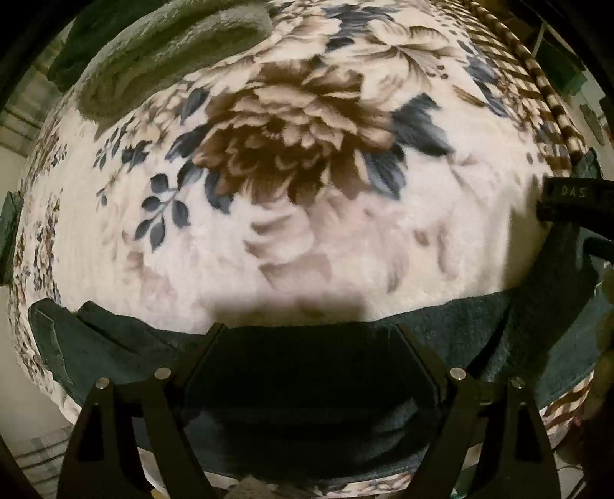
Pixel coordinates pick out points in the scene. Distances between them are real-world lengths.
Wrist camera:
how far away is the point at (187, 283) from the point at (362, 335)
12.8 centimetres.

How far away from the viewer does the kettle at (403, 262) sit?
I can't spot any kettle.

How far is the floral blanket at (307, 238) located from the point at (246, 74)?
17.1 centimetres.

